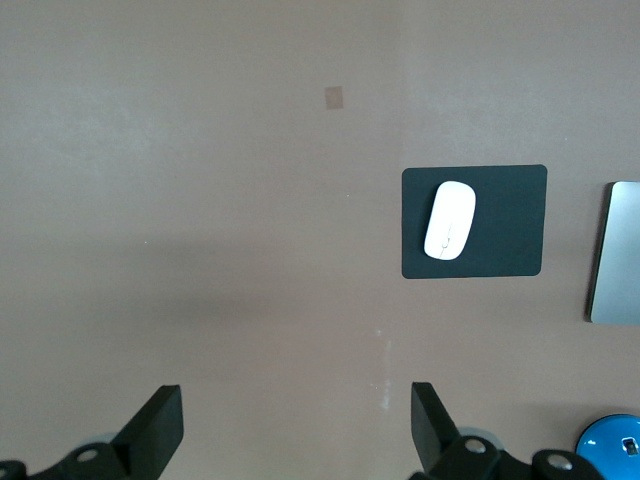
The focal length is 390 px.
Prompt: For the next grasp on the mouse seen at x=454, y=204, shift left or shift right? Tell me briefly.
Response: Confirmed: right.

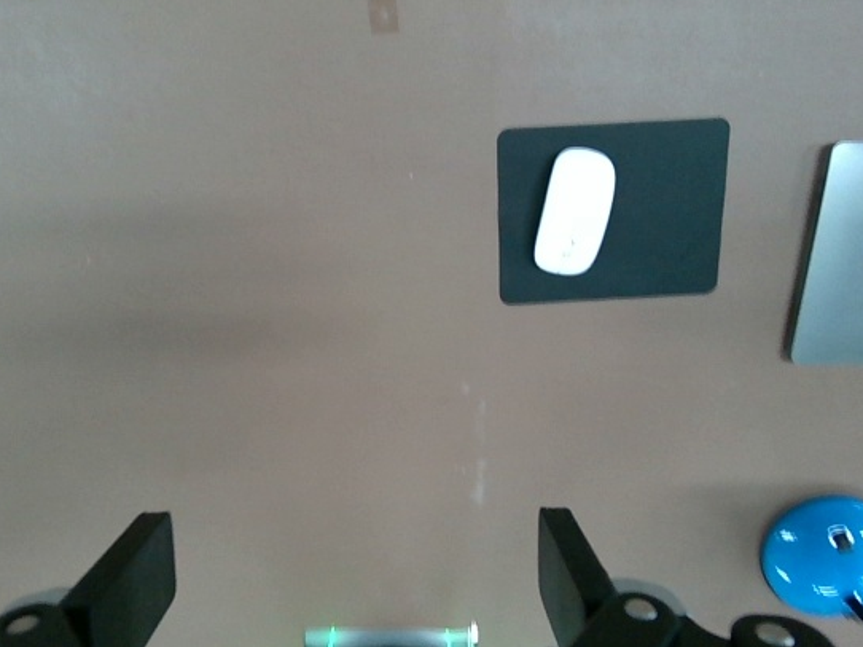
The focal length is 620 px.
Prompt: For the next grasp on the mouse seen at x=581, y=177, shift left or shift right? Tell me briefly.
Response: Confirmed: right.

